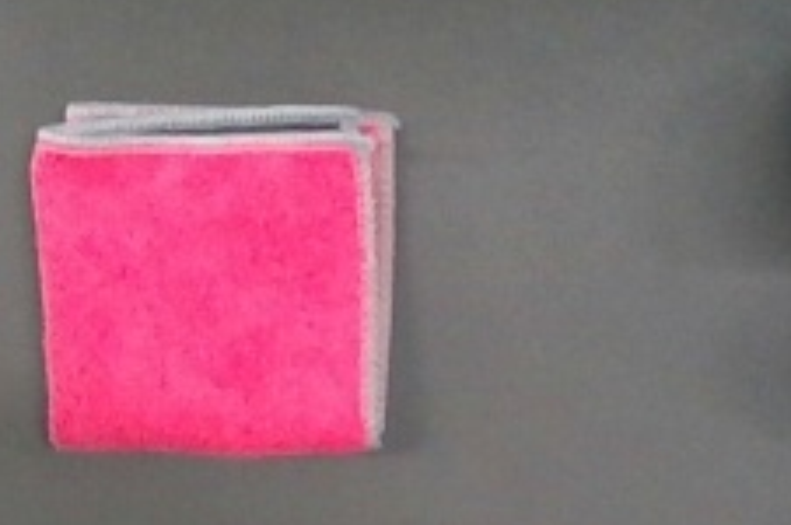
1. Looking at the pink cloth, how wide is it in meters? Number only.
0.122
